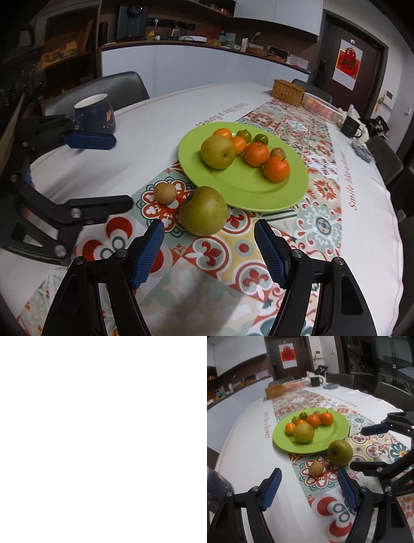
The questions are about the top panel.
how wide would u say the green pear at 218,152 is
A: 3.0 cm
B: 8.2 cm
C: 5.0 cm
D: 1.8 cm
C
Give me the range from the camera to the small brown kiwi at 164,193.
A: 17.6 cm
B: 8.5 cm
A
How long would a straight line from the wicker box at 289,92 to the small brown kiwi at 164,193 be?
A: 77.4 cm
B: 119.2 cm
A
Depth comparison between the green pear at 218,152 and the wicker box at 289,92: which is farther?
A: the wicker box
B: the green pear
A
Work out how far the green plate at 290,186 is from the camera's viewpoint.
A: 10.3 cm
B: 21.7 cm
B
